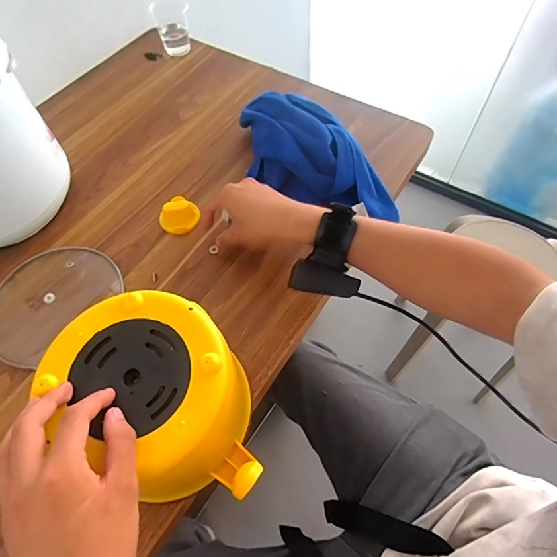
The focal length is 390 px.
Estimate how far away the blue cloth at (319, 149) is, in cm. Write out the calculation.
Edge pixels: (239, 125), (394, 202)
Physical span ≈ 23.3 cm
Span in the image = sqrt((394 - 239)^2 + (202 - 125)^2) = 173 px
Depth = focal length * physical span / span in the image = 390 * 23.3 / 173 = 52.5 cm
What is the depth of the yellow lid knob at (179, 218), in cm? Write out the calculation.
Edge pixels: (159, 216), (200, 216)
Physical span ≈ 5.6 cm
Span in the image = 200 - 159 = 41 px
Depth = focal length * physical span / span in the image = 390 * 5.6 / 41 = 53.3 cm
